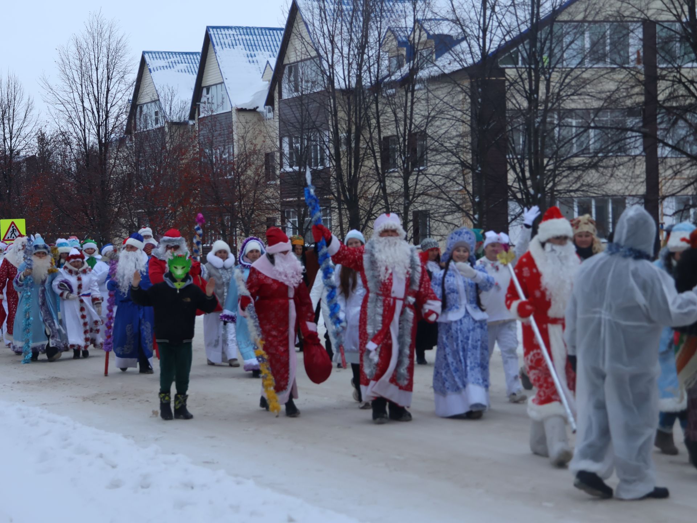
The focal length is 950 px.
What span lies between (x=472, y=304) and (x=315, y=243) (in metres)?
1.70

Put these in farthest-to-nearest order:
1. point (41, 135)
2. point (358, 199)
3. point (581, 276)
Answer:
point (41, 135)
point (358, 199)
point (581, 276)

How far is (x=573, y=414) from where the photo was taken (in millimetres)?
7109

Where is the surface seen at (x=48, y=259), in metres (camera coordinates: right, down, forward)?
(-5.31, -0.03, 16.80)

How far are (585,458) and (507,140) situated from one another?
15127 millimetres

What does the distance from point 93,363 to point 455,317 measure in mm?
8420

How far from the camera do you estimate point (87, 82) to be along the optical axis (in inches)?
1164

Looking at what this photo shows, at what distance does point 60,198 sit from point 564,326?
83.7 ft

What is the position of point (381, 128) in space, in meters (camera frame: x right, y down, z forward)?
(0.85, -3.39, 24.20)

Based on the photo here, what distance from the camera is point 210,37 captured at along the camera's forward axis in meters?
48.7

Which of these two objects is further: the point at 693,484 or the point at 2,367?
the point at 2,367

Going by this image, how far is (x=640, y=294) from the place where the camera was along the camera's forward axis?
228 inches

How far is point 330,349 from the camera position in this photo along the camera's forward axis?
1473cm

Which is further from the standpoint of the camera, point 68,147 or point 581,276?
point 68,147

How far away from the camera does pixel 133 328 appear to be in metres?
14.2

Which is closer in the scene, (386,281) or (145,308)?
(386,281)

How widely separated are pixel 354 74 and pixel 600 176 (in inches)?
246

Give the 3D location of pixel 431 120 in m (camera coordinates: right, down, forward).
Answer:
(2.01, -3.41, 23.02)

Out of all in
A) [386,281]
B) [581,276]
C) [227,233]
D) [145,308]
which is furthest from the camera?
[227,233]

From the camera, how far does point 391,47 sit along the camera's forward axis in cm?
2334

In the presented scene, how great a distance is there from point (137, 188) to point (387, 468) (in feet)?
77.9

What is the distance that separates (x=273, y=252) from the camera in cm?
974

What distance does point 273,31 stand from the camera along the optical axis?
51.1 m
